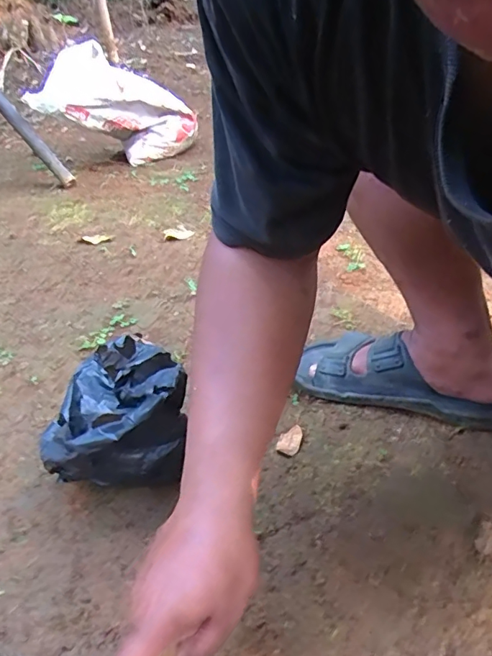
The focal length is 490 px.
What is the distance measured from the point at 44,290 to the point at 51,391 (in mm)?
339

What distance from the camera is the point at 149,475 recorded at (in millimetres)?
556

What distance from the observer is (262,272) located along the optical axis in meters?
0.385

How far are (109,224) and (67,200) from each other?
27.5cm

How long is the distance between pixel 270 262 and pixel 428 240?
0.709ft

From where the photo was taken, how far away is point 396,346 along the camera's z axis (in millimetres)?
614

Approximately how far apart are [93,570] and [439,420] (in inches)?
16.99

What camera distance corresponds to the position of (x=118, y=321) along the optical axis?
886mm

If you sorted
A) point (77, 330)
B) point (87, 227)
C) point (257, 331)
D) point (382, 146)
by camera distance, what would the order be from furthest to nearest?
point (87, 227) > point (77, 330) > point (257, 331) > point (382, 146)

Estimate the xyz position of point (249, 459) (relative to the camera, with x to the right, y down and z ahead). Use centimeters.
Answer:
(0.2, 9.6, 35.7)

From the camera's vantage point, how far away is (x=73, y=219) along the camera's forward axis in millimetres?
1342

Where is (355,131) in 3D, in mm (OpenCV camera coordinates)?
(59, -106, 264)

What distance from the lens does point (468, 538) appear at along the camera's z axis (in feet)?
1.587

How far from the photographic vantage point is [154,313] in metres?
0.897

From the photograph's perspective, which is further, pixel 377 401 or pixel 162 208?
pixel 162 208

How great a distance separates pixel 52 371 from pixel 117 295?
225mm

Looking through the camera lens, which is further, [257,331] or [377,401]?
[377,401]

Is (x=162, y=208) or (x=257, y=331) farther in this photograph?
(x=162, y=208)

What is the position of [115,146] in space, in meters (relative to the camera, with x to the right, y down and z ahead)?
(-0.511, -0.711, 1.918)

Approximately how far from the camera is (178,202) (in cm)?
133.4

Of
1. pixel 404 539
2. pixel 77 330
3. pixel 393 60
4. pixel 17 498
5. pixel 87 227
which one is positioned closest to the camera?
pixel 393 60

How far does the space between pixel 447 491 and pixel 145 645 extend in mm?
363

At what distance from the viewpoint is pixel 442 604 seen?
1.426ft
